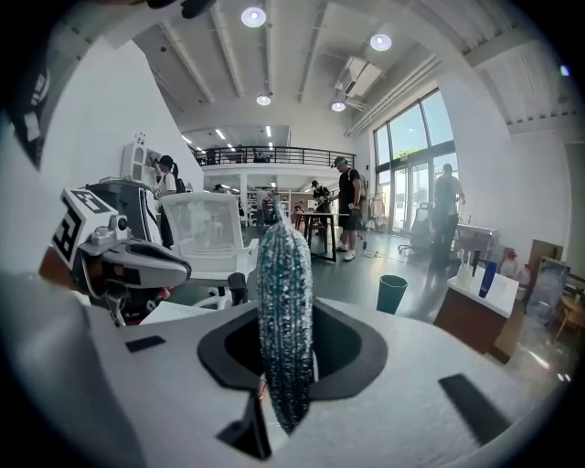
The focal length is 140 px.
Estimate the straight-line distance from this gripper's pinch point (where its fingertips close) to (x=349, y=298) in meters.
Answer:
1.43

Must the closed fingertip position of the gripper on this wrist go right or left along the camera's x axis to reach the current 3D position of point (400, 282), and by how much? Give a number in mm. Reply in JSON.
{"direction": "right", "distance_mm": 891}

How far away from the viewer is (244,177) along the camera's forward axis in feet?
17.41

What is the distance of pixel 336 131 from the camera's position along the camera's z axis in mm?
5104

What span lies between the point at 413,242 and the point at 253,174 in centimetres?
580.3

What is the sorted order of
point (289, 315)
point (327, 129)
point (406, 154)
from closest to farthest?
point (289, 315)
point (406, 154)
point (327, 129)

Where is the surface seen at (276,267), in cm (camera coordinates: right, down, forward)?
(-1.0, 2.1, 7.1)

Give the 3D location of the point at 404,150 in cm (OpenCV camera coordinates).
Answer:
(342.9, -244.8, 324.8)

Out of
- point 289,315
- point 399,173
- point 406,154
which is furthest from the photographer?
point 399,173

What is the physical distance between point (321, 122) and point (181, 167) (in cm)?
538.7

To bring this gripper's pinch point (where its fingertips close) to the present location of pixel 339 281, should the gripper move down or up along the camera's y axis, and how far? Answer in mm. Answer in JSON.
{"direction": "down", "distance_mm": 601}

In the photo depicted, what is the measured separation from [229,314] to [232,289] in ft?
0.93

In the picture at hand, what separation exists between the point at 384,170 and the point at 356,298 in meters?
4.91

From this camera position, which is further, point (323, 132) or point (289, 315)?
point (323, 132)

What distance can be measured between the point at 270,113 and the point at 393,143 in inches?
187.02

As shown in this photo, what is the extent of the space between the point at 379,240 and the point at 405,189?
6.325 feet

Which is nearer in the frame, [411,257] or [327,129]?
[411,257]

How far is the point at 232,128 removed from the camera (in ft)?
15.38

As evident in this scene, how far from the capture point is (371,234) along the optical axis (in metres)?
4.20

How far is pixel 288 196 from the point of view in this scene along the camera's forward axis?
5795mm

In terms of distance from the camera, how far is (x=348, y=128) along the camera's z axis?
508.8 centimetres

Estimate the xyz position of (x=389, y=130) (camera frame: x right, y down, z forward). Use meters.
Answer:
(3.334, -3.451, 3.604)

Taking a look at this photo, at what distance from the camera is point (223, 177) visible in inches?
212.82

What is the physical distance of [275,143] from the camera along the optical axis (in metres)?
5.49

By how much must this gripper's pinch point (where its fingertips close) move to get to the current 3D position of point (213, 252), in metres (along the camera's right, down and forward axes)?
(-0.489, 0.094, 0.652)

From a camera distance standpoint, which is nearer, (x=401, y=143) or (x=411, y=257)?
(x=411, y=257)

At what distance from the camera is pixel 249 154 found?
5376 mm
